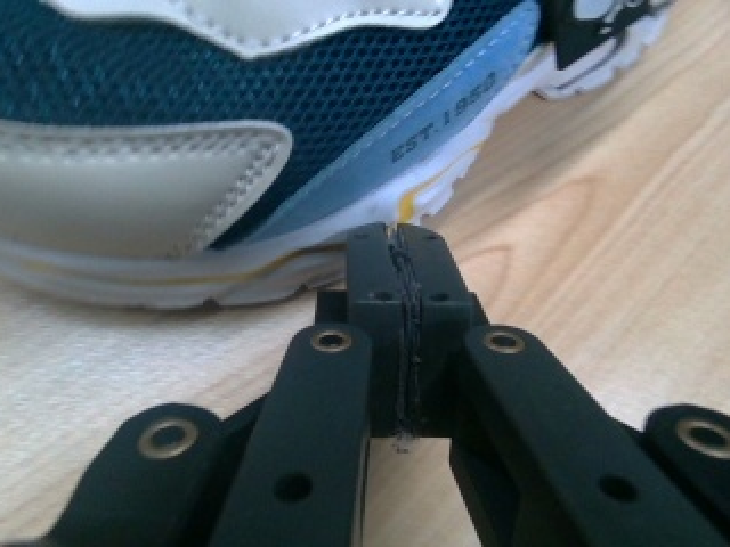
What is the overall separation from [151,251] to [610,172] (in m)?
0.133

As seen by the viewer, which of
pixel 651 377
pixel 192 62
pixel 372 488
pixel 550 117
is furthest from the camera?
pixel 550 117

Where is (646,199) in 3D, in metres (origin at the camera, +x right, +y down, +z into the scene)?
(0.086, -0.023, 0.152)

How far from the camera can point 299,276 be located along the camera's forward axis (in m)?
0.108

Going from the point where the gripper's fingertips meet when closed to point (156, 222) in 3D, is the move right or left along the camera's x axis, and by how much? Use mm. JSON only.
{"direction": "left", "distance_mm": 44}

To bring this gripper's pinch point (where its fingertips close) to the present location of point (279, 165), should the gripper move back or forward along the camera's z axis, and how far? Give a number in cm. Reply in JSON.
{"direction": "back", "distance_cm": 2.5}

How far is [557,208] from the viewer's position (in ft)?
0.464

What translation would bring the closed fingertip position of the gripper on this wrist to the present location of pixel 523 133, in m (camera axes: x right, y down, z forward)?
(0.039, -0.044, 0.036)

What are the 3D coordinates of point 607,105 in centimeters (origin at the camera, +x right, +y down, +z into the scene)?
(7.9, -5.5, 16.1)

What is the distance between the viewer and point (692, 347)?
0.138m

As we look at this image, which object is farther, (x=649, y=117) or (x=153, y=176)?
(x=649, y=117)

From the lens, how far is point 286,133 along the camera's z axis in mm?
85

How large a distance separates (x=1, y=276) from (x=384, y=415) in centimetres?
8.3

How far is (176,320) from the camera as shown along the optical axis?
10.5 cm

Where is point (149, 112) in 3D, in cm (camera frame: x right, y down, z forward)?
(-3.3, -2.5, 7.5)

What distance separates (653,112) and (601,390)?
0.328 ft

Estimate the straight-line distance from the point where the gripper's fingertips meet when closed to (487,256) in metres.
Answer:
0.031

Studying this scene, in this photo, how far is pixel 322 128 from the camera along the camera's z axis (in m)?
0.088

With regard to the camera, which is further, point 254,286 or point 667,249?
point 667,249

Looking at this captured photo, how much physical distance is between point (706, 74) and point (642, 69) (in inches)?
1.15

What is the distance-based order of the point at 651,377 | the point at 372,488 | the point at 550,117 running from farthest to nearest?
the point at 550,117 → the point at 651,377 → the point at 372,488

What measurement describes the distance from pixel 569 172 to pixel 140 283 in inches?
4.75

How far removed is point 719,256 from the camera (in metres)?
0.152

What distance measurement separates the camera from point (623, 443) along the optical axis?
0.052m

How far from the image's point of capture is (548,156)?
14.7 centimetres

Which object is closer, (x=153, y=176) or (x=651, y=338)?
(x=153, y=176)

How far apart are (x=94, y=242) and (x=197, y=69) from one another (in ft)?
0.112
